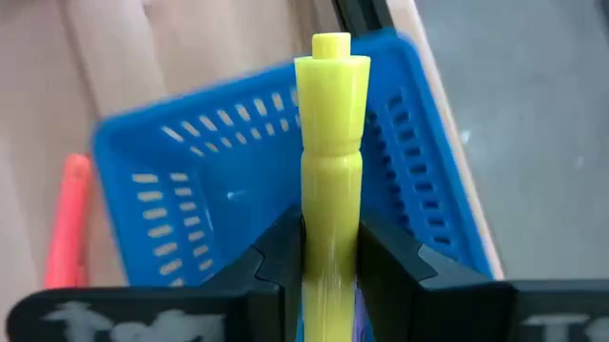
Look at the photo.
Question: How far away does pixel x=152, y=222 sit from the point where this was shot?
Answer: 4.5 in

Question: Estimate depth: pixel x=99, y=84.
Answer: 6.3 in

Question: How far is pixel x=395, y=259 from me, looking through this camera?
Answer: 2.7 in

Question: What distance separates pixel x=541, y=199 from the camera?
Answer: 28.3 in

Question: Does pixel x=317, y=236 fall at a range of less than 9 in from the camera? (yes/no)
Answer: yes

Question: What is the distance between the camera and pixel x=606, y=100?
Answer: 28.4 in

Question: How far is pixel x=359, y=250 from me, looking through this camera?
Answer: 3.7 in

Question: Estimate the distance that separates pixel x=99, y=84 and pixel x=152, y=222.
Answer: 3.7 in

